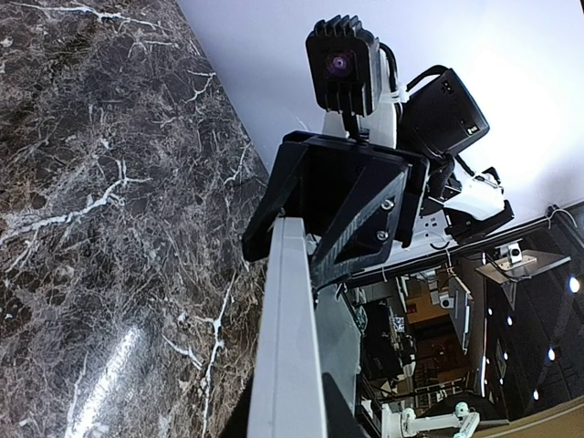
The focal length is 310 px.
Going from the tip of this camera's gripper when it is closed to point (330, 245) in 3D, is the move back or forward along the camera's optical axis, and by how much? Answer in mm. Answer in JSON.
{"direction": "forward", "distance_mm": 48}

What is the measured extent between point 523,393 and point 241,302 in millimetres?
5064

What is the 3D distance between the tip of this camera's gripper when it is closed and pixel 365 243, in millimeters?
110

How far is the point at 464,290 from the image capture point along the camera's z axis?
80.1cm

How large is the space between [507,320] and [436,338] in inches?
48.16

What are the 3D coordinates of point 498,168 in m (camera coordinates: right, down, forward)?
(0.548, -0.133, 0.666)

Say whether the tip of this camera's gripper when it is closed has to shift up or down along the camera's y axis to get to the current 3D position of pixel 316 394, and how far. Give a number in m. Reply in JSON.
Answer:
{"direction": "up", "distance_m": 0.018}

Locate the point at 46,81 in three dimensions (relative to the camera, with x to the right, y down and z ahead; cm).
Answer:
(-24.5, -14.3, 23.5)

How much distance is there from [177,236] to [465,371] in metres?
5.415

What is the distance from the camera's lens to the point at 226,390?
366mm

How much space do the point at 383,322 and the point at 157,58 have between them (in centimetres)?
372.2

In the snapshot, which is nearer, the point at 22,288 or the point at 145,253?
the point at 22,288

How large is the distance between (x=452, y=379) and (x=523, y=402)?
4.255 feet

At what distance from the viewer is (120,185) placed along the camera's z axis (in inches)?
12.33

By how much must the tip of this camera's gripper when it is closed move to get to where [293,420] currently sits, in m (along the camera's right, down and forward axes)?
(-0.001, -0.016, -0.041)

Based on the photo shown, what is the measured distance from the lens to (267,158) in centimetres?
75.4

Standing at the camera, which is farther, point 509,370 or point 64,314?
point 509,370

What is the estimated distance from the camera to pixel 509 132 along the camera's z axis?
24.02 inches

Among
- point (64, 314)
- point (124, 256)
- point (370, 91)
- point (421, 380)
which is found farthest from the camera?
point (421, 380)

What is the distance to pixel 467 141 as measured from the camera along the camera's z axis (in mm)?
218

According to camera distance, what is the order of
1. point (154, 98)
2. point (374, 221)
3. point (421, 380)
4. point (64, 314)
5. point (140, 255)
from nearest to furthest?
point (374, 221), point (64, 314), point (140, 255), point (154, 98), point (421, 380)

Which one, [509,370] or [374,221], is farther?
[509,370]

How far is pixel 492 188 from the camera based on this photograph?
0.389m

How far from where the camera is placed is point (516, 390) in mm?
3317

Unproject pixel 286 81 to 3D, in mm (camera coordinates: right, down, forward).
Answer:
(3, -308, 652)

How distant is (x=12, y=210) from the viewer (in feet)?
0.617

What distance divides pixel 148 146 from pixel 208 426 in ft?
1.169
